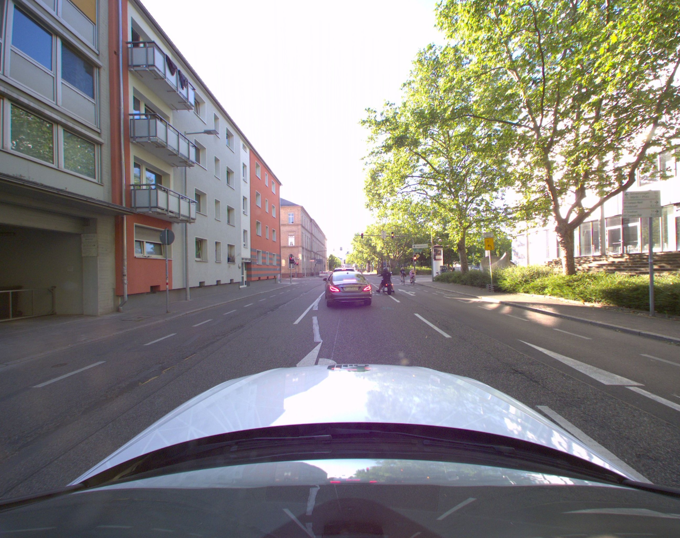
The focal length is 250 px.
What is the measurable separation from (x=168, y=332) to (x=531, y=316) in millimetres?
10748

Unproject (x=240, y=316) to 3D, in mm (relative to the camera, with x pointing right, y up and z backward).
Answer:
(-3650, -1682, -8932)

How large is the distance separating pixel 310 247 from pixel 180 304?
48908 mm

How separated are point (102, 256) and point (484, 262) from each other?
815 inches

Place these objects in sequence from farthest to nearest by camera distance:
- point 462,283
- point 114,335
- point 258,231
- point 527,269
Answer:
point 258,231
point 462,283
point 527,269
point 114,335

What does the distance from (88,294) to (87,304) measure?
0.36 meters

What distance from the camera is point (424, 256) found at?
209 feet

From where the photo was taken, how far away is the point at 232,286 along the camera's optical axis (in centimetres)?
1896

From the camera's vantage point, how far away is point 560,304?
9.68 meters

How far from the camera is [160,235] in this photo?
12.0m

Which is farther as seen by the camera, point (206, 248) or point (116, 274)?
point (206, 248)

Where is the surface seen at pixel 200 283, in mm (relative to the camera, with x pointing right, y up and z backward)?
(-8537, -923, -15000)

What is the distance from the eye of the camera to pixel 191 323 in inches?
316

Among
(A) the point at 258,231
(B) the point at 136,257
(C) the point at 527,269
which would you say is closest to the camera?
(B) the point at 136,257

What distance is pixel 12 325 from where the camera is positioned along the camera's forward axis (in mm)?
7238

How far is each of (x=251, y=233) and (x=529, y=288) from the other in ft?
66.7

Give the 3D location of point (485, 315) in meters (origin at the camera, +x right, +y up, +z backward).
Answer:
(4.53, -1.52, -8.17)

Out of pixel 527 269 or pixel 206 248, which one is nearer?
pixel 527 269

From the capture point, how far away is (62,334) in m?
6.60

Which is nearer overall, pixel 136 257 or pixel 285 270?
pixel 136 257

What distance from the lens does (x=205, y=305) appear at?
38.1ft

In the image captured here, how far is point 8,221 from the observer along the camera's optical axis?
22.8 feet

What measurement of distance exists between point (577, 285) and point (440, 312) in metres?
6.14
